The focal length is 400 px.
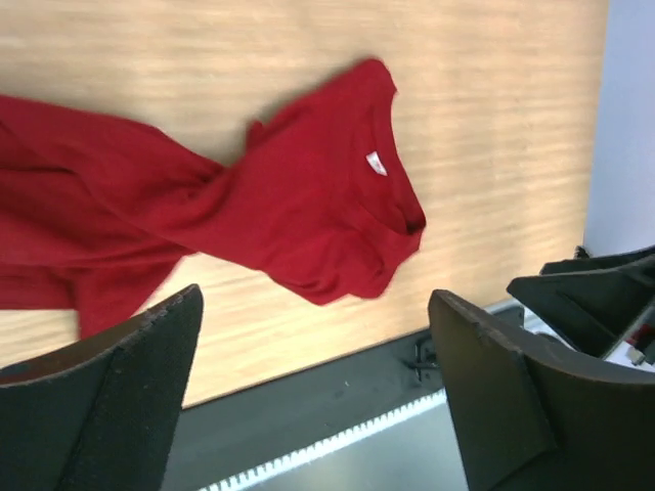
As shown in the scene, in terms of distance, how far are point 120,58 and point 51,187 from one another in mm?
119

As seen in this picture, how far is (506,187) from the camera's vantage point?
1.810 ft

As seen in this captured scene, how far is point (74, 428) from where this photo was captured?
71 millimetres

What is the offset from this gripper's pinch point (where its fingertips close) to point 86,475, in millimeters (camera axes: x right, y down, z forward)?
(-42, 25, -74)

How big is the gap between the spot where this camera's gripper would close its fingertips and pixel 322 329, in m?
0.34

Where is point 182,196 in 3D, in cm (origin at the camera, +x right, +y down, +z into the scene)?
(-12.2, -4.3, 33.6)

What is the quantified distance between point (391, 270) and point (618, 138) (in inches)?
18.09

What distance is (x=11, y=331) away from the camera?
0.34 m

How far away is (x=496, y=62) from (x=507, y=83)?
0.03m

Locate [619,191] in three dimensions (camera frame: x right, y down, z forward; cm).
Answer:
(47.2, -9.1, 64.4)

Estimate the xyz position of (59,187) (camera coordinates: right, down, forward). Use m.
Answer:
(-0.211, -0.047, 0.312)

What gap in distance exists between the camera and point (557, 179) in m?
0.59

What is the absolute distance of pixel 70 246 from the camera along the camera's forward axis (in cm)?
30.6

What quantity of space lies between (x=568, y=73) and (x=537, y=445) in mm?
627

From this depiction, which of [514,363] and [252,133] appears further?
[252,133]

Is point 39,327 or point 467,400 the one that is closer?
point 467,400

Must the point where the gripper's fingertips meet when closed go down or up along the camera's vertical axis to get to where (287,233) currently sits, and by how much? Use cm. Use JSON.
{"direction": "up", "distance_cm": 3.2}

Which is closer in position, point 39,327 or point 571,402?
point 571,402

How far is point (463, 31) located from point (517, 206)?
24.7cm

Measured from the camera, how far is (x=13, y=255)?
0.948ft

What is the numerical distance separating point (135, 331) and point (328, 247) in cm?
33.4

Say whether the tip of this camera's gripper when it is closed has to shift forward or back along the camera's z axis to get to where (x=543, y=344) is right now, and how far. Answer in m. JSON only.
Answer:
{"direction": "back", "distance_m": 0.057}

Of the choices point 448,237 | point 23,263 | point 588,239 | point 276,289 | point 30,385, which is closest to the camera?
point 30,385

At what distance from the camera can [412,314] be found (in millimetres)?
531

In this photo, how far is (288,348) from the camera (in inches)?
18.08

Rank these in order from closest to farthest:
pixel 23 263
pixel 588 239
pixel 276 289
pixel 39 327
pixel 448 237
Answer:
pixel 23 263 < pixel 39 327 < pixel 276 289 < pixel 448 237 < pixel 588 239

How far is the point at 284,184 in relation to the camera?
388 millimetres
